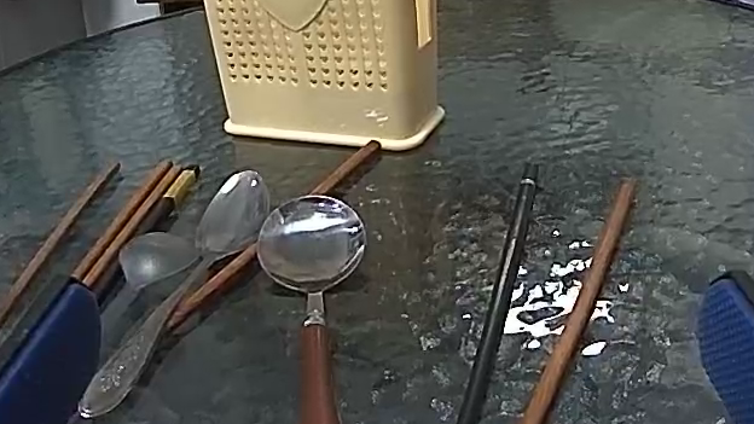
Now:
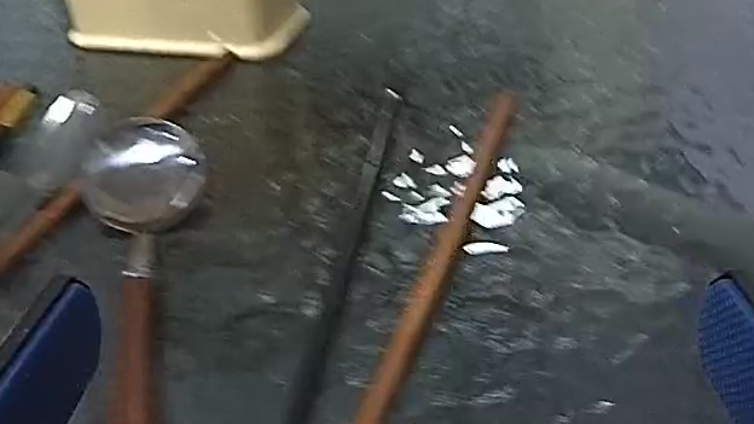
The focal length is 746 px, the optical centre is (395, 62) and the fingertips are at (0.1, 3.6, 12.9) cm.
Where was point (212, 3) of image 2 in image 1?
[361, 98]
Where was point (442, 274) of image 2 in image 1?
[579, 327]
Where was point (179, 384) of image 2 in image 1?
[355, 412]
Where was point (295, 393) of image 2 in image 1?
[458, 419]
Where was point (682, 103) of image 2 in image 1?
out of view
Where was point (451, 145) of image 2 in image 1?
[580, 224]
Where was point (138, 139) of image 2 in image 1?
[309, 211]
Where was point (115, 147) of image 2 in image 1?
[289, 217]
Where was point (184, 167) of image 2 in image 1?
[349, 235]
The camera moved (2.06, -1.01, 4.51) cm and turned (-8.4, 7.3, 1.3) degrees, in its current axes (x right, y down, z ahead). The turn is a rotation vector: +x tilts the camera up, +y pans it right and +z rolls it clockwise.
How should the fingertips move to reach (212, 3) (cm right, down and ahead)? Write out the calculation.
Match in image 1: (361, 98)
Lens distortion: too large to triangulate
Depth ≈ 37.1 cm
Right of the camera ≈ -9.3 cm
Down from the camera ≈ -3.0 cm
From the fingertips = (right, down, depth) − fingertips = (-9.3, -3.0, 37.1) − (0.1, 3.6, 12.9) = (-9.4, -6.6, 24.2) cm
Between the fingers? no
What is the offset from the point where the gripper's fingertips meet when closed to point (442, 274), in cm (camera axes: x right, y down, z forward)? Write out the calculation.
Match in image 1: (579, 327)
Lens distortion: too large to triangulate
Depth ≈ 22.7 cm
Right of the camera ≈ 1.5 cm
Down from the camera ≈ 6.7 cm
From the fingertips = (right, down, depth) − fingertips = (1.5, 6.7, 22.7) − (0.1, 3.6, 12.9) = (1.4, 3.1, 9.8) cm
Between the fingers? no
